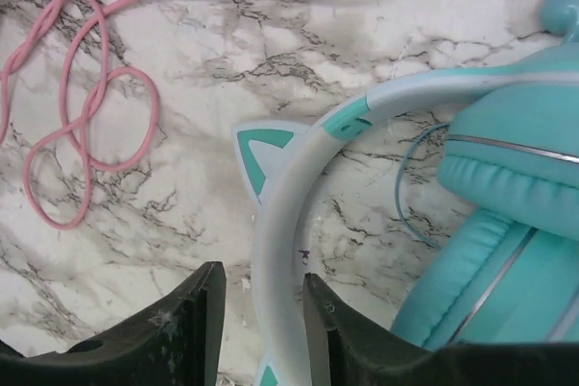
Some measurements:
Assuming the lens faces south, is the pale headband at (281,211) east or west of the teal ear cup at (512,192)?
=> east
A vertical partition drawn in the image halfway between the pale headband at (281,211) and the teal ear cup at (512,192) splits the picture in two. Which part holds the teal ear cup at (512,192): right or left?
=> right
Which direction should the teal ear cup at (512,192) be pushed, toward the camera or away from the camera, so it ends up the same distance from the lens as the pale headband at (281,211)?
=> away from the camera
